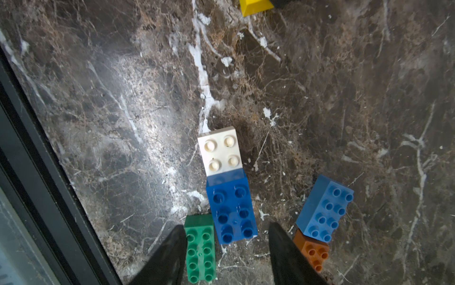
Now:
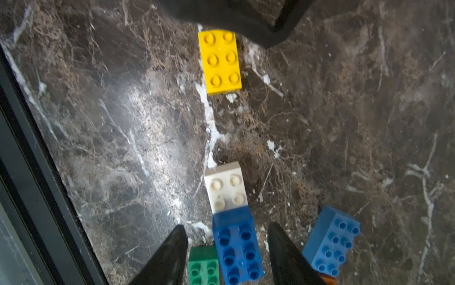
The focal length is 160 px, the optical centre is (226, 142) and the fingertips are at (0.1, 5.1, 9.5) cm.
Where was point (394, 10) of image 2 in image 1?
out of view
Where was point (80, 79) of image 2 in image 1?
[65, 38]
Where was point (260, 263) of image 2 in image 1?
[254, 222]
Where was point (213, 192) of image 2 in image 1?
[207, 153]
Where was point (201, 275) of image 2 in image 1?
[197, 240]
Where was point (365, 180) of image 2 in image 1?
[360, 150]
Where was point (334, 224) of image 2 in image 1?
[328, 191]
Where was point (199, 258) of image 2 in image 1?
[195, 225]
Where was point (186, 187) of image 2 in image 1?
[180, 155]
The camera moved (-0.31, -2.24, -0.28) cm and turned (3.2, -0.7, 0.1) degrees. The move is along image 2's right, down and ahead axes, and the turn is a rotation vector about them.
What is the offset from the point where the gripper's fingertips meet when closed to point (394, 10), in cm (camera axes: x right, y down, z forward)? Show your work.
Same point in image 1: out of view, so can't triangulate
Estimated depth ≈ 16.3 cm
Right of the camera ≈ 17.2 cm
Down from the camera ≈ -12.6 cm
Offset = (right, down, depth) - fingertips = (17.2, -12.6, 16.3) - (0.1, 5.1, 9.5) = (17.1, -17.7, 6.8) cm
Between the fingers? no
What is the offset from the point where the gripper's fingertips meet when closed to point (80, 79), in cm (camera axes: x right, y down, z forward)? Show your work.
Same point in image 1: (65, 38)
Lens distortion: small
Without the rotation = (65, 38) rotated by (-3.2, 0.7, -0.1) degrees = (74, 52)
Disparity in y = 52 - 79 = -27 px
Pixels from centre = 52 - 142 = -90 px
Depth = (focal length · move down - pixels from centre · move ahead) / disparity = (160 · (-2.24) - (-90) · (-0.28)) / (-27) = (-358.4 - 25.2) / (-27) = -383.6 / (-27) = 14.2 cm
Right of the camera ≈ -13.0 cm
Down from the camera ≈ -5.2 cm
Offset = (right, down, depth) - fingertips = (-13.0, -5.2, 14.2) - (0.1, 5.1, 9.5) = (-13.1, -10.3, 4.7) cm
Between the fingers? no
